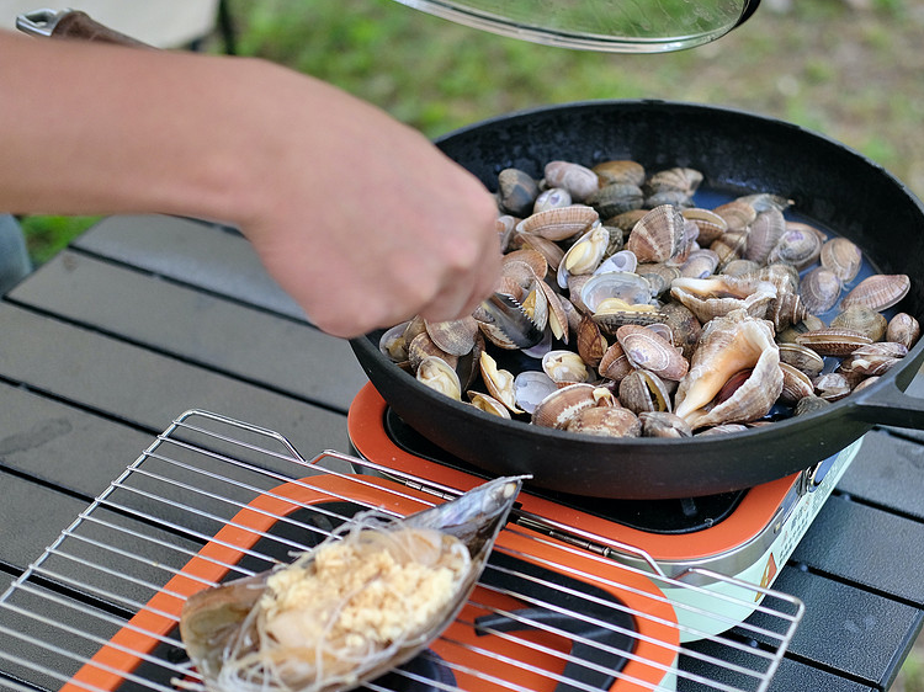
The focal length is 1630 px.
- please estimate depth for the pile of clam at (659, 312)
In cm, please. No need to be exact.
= 77
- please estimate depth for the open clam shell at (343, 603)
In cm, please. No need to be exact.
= 63
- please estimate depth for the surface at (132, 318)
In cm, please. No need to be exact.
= 95
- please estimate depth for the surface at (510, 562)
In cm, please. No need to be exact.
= 70
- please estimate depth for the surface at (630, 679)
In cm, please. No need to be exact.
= 66
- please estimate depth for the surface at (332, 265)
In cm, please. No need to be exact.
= 60
